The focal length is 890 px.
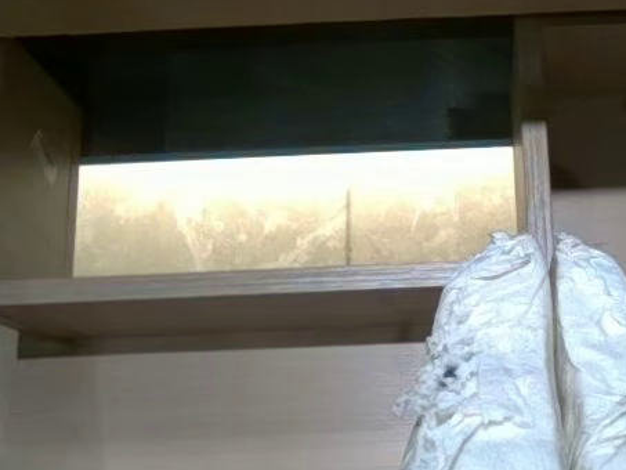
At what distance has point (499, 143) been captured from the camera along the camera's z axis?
75.6cm

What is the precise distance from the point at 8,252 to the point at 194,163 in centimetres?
18.5

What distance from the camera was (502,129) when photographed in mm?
758

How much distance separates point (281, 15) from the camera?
597 millimetres

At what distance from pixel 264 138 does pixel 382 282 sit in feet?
0.832

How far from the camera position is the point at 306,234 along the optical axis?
0.761 meters

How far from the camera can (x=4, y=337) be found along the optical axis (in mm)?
749

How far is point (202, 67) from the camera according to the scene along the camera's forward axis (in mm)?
837

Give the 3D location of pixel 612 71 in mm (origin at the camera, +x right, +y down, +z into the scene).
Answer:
(234, -129, 684)

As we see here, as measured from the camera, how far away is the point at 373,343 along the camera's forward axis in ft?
2.277

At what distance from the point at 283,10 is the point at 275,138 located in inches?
8.53

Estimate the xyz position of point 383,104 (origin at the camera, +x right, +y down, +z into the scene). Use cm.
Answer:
(6.4, -11.2, 79.1)

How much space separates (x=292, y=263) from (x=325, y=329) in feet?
0.248

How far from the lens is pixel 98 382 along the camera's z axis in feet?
2.373

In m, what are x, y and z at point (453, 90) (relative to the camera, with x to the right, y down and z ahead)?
(0.124, -0.125, 0.781)

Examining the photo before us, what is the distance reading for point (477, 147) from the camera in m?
0.759

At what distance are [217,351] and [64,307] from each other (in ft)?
0.402
